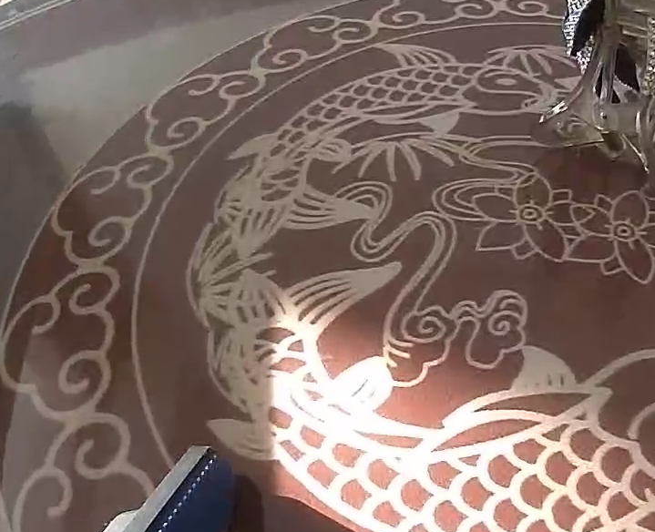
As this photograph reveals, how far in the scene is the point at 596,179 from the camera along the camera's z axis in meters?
0.150

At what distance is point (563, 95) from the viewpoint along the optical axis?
178 mm

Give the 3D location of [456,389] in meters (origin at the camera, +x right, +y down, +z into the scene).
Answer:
(0.028, 0.027, 0.118)

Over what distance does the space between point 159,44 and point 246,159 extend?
125 mm

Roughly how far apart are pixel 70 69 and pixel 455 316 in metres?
0.252

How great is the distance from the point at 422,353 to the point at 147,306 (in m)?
0.078

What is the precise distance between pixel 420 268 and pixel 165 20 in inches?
8.93

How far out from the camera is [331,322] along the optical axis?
13.7 centimetres

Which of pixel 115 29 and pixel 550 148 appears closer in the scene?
pixel 550 148

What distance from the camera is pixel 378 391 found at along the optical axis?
0.401 feet

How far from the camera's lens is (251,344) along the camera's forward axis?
0.449ft

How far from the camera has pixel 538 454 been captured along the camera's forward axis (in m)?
0.105

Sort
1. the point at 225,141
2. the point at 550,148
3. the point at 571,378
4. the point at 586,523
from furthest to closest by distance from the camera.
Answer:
the point at 225,141 → the point at 550,148 → the point at 571,378 → the point at 586,523

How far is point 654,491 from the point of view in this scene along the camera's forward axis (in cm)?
9.3

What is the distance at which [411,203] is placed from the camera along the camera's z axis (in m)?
0.156

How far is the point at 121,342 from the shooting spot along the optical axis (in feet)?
0.480

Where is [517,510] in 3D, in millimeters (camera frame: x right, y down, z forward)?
(36, 49, 99)

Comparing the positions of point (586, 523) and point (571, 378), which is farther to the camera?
point (571, 378)

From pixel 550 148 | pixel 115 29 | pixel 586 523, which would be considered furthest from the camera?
pixel 115 29

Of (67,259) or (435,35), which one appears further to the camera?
(435,35)

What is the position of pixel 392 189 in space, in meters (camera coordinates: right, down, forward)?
(0.018, -0.022, 0.161)

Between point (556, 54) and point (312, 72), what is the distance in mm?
96

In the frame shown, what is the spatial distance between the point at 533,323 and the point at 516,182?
0.160 feet
